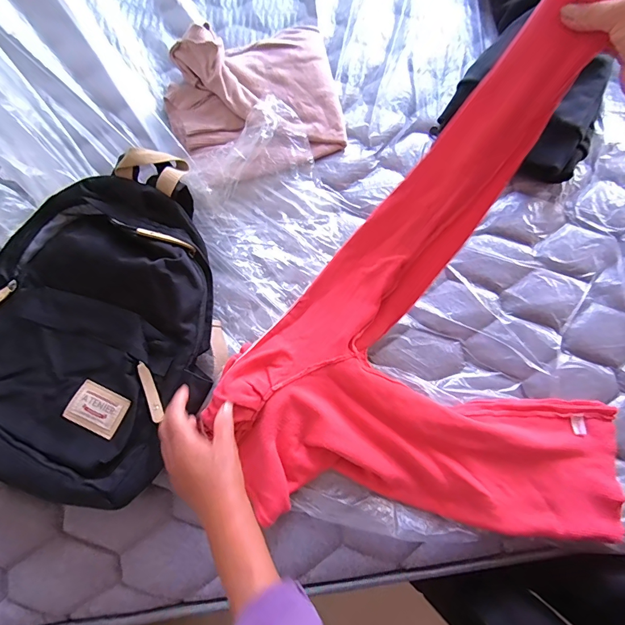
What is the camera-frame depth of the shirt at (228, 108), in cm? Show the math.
Opposite edges: (164, 107), (342, 107)
True size across the line of sight ≈ 29.2 cm
Size in pixels = 342 − 164 = 178 px
Focal length ≈ 370 px
Depth = focal length × true size / size in pixels = 370 × 29.2 / 178 = 60.7 cm
